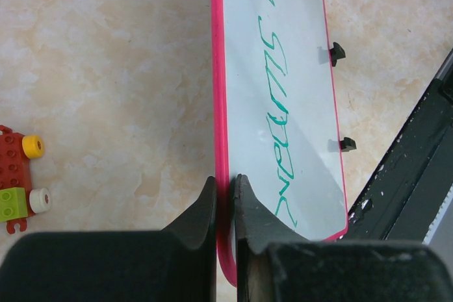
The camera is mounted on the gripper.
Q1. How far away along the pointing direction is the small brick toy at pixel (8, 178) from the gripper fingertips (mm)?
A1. 86 mm

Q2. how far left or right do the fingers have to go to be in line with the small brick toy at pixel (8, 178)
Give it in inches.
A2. left by 9.5 in

